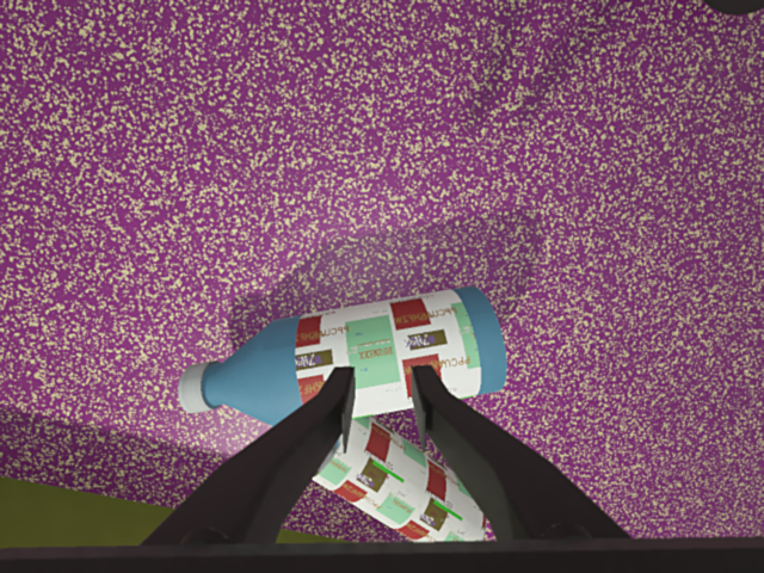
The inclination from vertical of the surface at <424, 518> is 79°.
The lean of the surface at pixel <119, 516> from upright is 0°.
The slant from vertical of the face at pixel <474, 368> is 86°.
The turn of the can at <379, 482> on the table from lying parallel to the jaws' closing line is 39°.
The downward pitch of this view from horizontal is 80°.
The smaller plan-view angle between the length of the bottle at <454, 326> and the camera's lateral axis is 9°.
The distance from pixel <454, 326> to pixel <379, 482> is 12 cm.
